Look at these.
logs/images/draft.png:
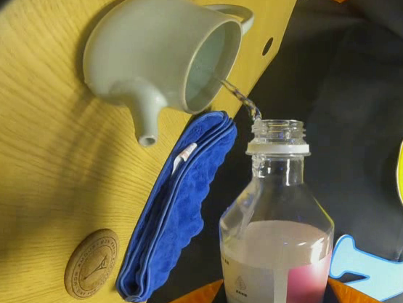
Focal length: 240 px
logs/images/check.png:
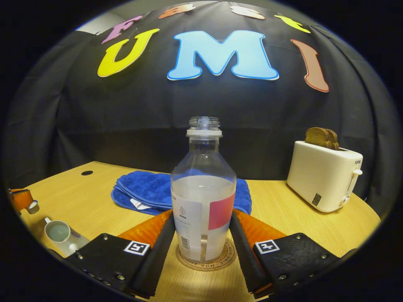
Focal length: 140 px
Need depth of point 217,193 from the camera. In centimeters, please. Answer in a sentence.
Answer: Point 217,193 lies at roughly 9.1 cm from the camera.
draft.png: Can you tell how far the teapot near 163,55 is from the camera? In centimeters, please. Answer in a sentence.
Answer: Seen from the camera, the teapot near 163,55 lies at a depth of 9.0 cm.
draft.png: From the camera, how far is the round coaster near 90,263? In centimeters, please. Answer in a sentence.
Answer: The range from the camera to the round coaster near 90,263 is 17.5 cm.
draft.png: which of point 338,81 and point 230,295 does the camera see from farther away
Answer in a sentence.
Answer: Of point 338,81 and point 230,295, the camera is farther from point 338,81.
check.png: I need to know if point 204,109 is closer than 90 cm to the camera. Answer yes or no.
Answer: Yes
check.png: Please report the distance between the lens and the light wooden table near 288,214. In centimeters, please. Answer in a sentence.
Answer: The estimated depth of the light wooden table near 288,214 from the camera is 22.5 cm.
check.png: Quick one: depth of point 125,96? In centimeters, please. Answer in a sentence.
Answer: Seen from the camera, point 125,96 lies at a depth of 42.6 cm.
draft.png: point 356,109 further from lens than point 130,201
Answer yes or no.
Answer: Yes
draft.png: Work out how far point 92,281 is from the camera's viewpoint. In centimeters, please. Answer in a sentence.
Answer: Along the camera's viewing axis, point 92,281 is 17.8 cm out.
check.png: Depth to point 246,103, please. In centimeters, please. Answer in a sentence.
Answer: In camera coordinates, point 246,103 has a depth of 37.4 cm.
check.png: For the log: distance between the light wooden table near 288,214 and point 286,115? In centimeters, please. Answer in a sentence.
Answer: Going straight from the light wooden table near 288,214 to point 286,115 covers 32.7 cm.
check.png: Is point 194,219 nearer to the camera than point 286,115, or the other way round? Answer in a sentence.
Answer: Between point 194,219 and point 286,115, the nearer to the camera turns out to be point 194,219.
